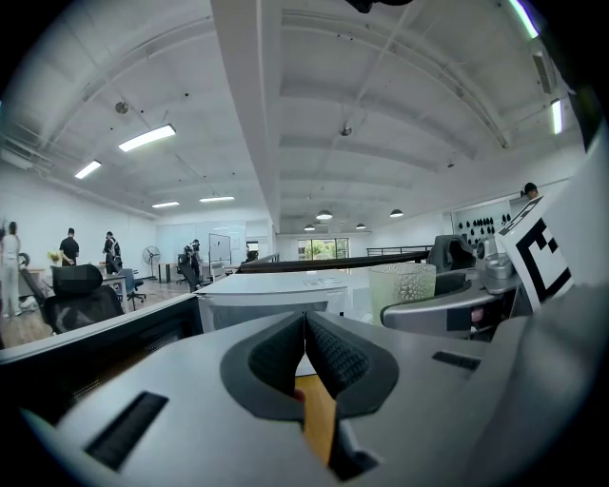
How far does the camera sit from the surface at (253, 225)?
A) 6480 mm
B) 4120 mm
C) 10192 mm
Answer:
A
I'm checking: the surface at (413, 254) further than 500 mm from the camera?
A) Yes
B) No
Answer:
A
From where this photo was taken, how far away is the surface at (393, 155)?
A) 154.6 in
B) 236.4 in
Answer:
A
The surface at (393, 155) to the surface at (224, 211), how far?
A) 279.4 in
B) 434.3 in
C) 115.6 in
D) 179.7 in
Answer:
A
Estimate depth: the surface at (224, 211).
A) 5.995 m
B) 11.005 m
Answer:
A
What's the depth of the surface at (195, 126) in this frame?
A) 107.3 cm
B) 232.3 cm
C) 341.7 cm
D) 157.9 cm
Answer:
B
